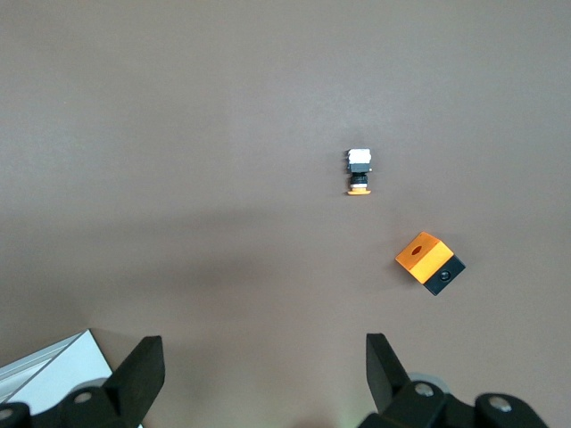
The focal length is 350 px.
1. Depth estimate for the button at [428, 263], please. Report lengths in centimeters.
55.5 centimeters
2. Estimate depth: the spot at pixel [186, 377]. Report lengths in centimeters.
66.4 centimeters
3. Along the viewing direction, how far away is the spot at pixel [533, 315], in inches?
25.7 inches
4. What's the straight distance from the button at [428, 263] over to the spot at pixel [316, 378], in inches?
12.5 inches
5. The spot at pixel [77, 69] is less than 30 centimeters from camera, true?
no
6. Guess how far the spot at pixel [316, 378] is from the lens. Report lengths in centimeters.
67.0 centimeters
